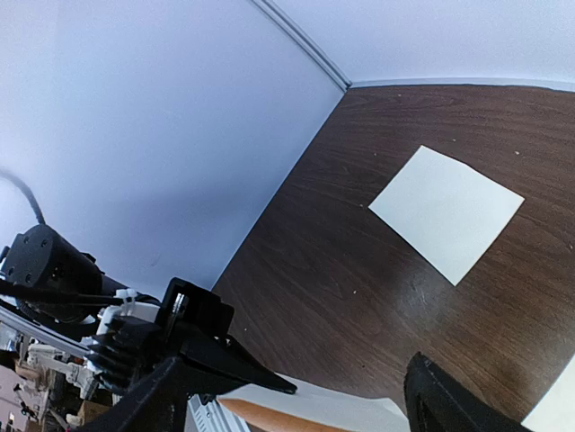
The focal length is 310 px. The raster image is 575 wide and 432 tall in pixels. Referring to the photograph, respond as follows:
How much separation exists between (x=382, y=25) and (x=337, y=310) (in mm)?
524

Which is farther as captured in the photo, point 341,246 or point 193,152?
point 193,152

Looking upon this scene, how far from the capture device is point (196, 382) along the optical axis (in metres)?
0.167

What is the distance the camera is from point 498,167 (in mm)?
345

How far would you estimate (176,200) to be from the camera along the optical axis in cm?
67.7

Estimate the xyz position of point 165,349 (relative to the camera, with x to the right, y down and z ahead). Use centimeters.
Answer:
(-8.2, 8.8, 17.4)

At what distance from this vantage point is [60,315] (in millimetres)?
166

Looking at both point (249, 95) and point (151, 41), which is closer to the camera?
point (151, 41)

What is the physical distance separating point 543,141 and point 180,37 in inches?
28.17

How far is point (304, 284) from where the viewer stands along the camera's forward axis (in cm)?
50.7

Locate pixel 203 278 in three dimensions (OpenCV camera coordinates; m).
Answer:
(-0.230, 0.167, 0.760)

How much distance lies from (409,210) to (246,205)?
1.454 ft

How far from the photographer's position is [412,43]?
49.1cm

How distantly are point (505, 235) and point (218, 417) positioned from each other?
1.800ft

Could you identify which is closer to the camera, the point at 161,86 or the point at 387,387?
the point at 387,387

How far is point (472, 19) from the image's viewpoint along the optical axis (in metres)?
0.349

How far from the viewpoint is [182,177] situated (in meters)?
0.671

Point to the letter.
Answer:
[331,412]
